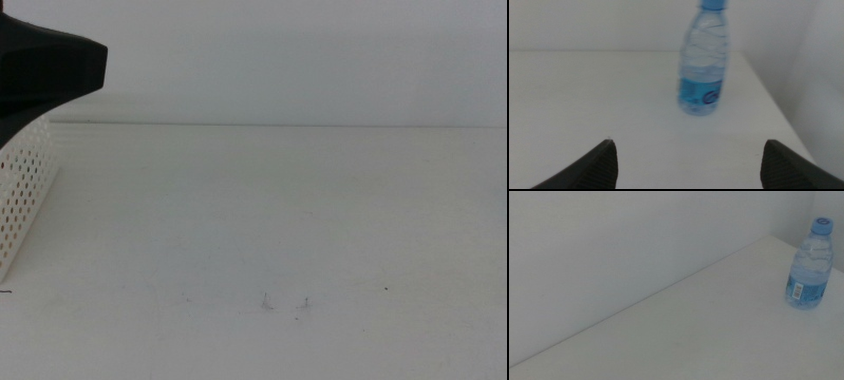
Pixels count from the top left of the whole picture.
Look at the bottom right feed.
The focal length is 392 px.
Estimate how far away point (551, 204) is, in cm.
54.6
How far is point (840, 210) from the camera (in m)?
0.884
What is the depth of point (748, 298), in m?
0.767
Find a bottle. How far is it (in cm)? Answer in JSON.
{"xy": [809, 264], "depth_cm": 64.0}
